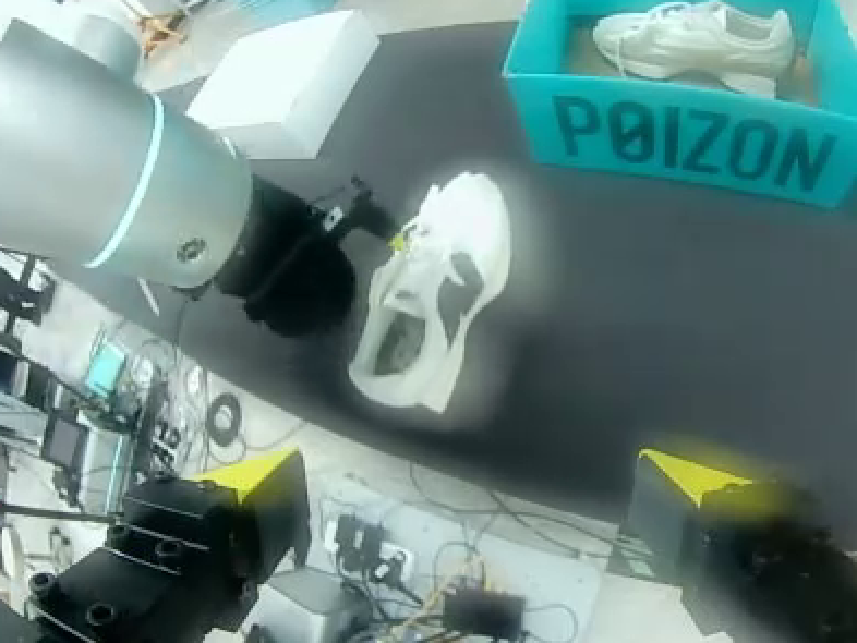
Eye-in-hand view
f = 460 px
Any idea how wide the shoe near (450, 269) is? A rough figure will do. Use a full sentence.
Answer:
Edge to edge, the shoe near (450, 269) spans 115 mm.
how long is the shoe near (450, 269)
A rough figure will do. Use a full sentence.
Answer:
The real-world length of the shoe near (450, 269) comes to approximately 278 mm.
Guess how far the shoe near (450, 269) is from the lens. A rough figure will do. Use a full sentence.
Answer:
The z-distance from the camera to the shoe near (450, 269) is 484 mm.
